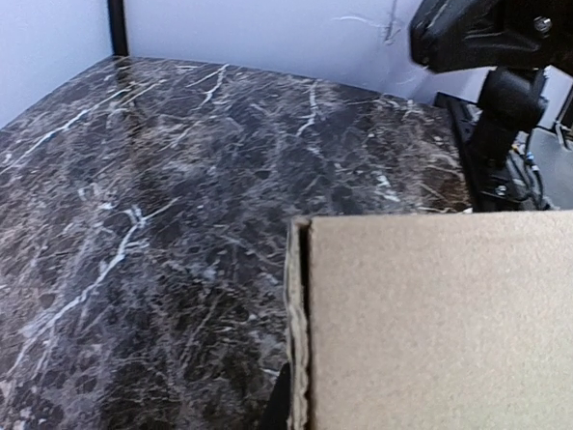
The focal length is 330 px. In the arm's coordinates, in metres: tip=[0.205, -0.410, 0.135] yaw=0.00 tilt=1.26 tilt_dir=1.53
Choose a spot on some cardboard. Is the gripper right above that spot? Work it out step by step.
Cardboard: pixel (461, 321)
Where the gripper would land: (308, 375)
Gap right in the image ≈ 0.018 m
Gap up in the image ≈ -0.010 m (measured in the arm's xy plane; from this camera angle, the point appears above the landing spot)
Image right, in the arm's axes = (cos(yaw), sin(yaw)) = (cos(0.00), sin(0.00)) = (1.000, 0.000)
Image up, in the arm's axes = (-sin(yaw), cos(yaw)) = (0.000, 1.000)
Move = gap right × image right + gap up × image up = 0.018 × (1.000, 0.000) + (-0.010) × (0.000, 1.000) = (0.018, -0.010) m
Target = tip + move = (0.205, -0.410) + (0.018, -0.010) = (0.223, -0.420) m
Length of the move = √(0.018² + (-0.010)²) = 0.021 m
Lined up (within 0.02 m)? 0.021 ≥ 0.02, so no
